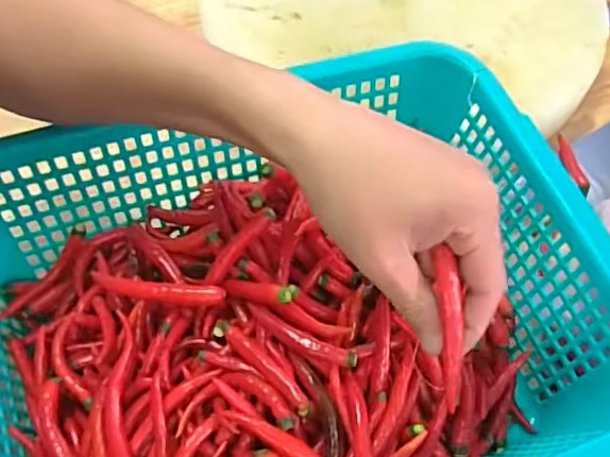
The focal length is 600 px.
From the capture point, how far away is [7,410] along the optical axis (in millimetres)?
357

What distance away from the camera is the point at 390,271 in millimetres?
292

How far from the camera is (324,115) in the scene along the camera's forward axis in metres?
0.29

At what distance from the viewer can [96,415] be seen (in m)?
0.33

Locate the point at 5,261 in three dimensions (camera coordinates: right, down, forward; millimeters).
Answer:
(-202, 26, 416)

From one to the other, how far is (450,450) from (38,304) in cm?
28.8

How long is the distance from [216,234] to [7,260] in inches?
5.75

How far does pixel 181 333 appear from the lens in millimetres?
375

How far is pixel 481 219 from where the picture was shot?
0.917 feet

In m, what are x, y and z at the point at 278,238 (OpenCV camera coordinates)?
(-0.016, 0.009, 0.388)

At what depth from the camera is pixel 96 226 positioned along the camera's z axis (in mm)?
435

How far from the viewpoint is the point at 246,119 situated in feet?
0.96

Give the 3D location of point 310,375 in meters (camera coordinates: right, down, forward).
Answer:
(0.004, 0.086, 0.339)

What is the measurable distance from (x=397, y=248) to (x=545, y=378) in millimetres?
188

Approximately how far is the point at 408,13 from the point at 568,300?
321 millimetres

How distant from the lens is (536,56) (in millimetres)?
560

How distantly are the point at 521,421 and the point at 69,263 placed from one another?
333 mm
